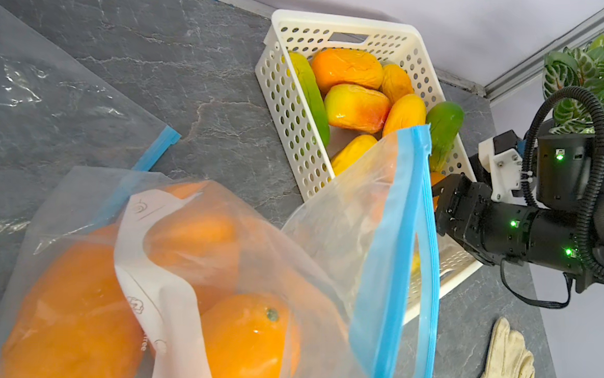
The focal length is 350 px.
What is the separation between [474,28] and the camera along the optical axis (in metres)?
0.607

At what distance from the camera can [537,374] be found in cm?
55.0

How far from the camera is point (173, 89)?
41.0cm

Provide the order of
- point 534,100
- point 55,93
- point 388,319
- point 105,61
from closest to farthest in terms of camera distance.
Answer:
point 388,319, point 55,93, point 105,61, point 534,100

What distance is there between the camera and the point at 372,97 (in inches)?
17.59

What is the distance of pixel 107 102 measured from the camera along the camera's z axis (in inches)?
14.81

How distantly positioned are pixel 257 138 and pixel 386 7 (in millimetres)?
302

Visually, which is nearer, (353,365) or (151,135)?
(353,365)

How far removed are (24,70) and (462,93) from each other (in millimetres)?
660

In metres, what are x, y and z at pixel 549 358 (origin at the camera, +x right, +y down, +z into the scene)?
(0.484, 0.310, 0.581)

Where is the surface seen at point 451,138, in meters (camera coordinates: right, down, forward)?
(0.205, -0.065, 0.451)

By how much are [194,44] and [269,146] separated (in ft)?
0.426

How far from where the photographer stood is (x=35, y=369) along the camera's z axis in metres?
0.229

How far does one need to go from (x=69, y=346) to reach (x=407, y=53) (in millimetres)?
499

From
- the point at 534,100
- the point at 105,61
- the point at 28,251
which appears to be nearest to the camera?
the point at 28,251

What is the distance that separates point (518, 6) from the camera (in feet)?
1.852

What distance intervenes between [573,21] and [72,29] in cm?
77.5

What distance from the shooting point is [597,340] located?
563 millimetres

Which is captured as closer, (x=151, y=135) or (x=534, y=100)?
(x=151, y=135)

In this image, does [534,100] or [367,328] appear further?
[534,100]

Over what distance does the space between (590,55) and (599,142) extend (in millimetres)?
272

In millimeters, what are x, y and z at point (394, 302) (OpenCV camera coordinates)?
(24, 27, 85)

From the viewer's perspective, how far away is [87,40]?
38.8 cm
